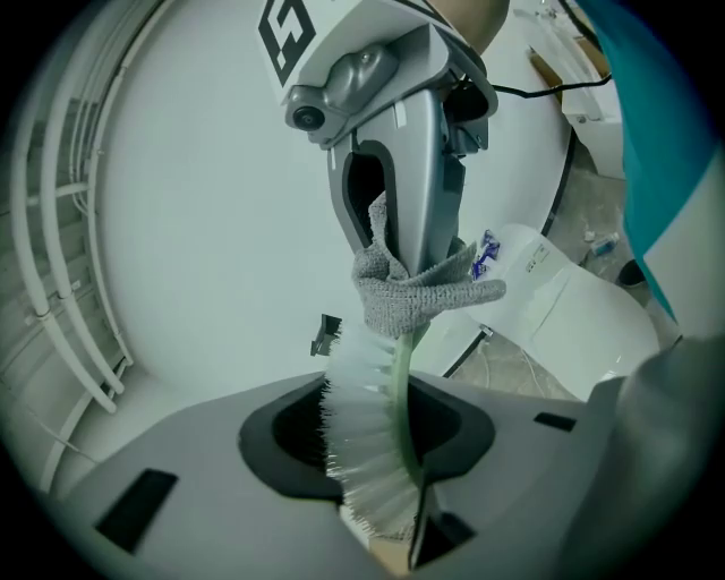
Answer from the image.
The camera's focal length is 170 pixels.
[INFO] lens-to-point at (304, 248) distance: 60.5 centimeters
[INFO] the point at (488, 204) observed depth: 61.9 centimeters
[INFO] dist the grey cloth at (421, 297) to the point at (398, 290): 1.2 centimeters
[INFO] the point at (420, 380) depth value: 9.2 centimeters
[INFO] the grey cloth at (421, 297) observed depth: 7.5 centimeters
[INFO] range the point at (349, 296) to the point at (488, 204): 76.1 centimeters
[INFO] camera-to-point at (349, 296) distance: 72.8 centimeters
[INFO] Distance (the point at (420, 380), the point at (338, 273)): 60.6 centimeters
